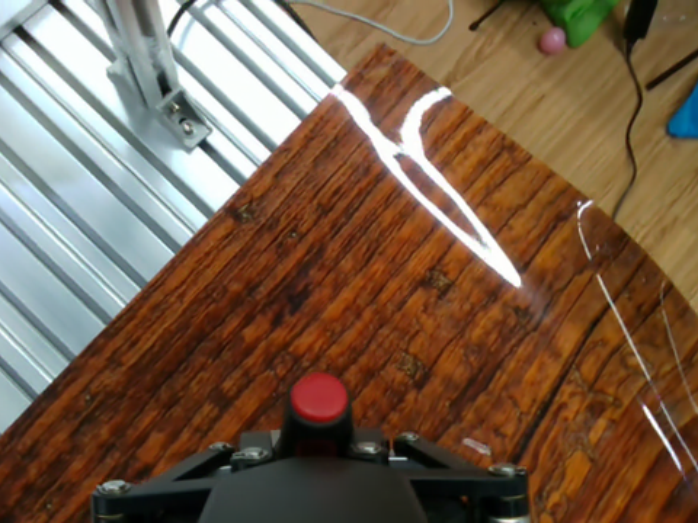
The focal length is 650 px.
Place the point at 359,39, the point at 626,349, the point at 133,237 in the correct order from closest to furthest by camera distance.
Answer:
the point at 133,237, the point at 626,349, the point at 359,39

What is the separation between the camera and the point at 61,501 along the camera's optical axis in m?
0.495

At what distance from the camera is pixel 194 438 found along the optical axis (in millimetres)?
519

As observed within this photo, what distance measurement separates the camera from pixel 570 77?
5.424ft

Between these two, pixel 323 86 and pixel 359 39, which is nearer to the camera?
pixel 323 86

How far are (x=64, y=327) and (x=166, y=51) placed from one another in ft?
0.761

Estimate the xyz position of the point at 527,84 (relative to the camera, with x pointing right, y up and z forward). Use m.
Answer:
(0.432, 0.430, 1.634)

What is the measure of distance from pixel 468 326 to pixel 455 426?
3.34 inches

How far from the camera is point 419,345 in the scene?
55.8 centimetres

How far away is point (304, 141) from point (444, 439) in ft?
0.919

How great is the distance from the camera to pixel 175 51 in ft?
1.889

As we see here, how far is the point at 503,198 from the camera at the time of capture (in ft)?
1.938

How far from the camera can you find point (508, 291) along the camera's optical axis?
1.894 feet

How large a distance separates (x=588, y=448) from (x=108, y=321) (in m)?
0.413

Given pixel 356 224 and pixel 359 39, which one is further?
pixel 359 39

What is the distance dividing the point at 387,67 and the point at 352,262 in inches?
7.18

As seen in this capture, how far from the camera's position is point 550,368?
0.571 metres

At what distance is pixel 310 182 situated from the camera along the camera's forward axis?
57.0cm

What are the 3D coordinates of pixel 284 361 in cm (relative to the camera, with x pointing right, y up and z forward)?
(-5.4, -8.2, 54.0)

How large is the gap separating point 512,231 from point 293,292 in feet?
0.660

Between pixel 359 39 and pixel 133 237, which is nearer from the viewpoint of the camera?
pixel 133 237

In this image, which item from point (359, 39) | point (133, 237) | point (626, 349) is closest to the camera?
point (133, 237)

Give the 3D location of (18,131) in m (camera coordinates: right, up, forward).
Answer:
(-0.278, 0.110, 0.544)
